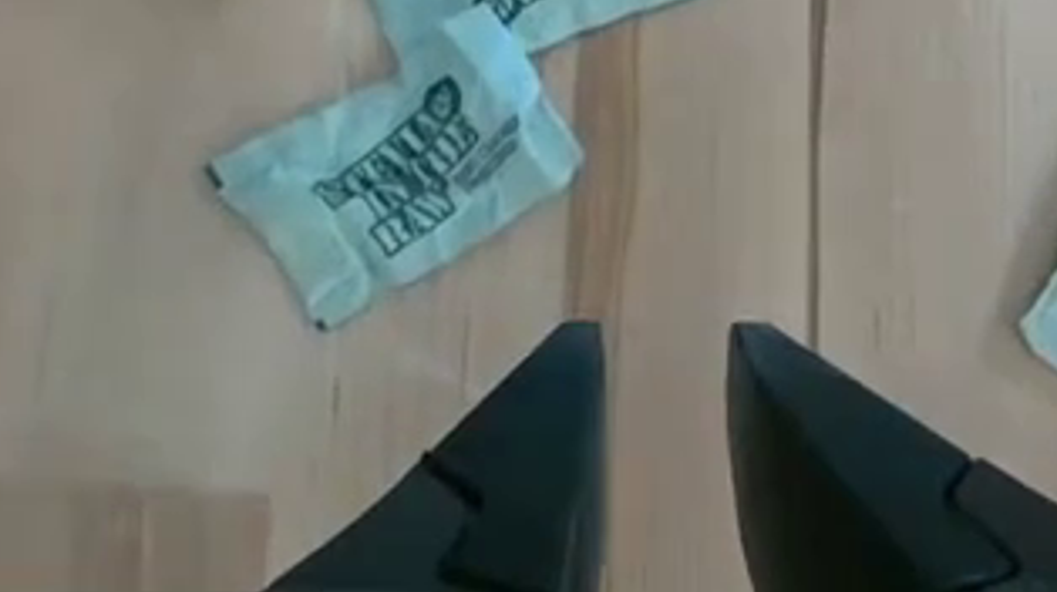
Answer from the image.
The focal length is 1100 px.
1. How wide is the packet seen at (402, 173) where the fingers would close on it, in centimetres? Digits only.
3.1
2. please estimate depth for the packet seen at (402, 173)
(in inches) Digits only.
7.0
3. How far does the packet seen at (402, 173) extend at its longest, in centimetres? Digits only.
5.0
